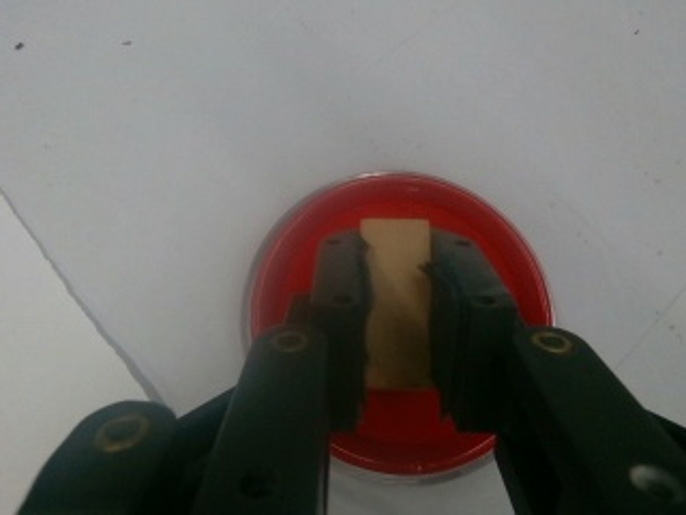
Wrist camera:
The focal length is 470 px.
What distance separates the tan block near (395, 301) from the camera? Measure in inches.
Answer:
Roughly 3.8 in.
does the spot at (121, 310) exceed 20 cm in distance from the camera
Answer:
no
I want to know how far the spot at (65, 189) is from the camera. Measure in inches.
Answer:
5.4 in, roughly.
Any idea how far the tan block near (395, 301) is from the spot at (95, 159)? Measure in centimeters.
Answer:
Straight line: 10.4 cm.
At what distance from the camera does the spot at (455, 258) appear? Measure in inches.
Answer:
About 3.6 in from the camera.
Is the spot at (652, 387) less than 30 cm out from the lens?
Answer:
yes
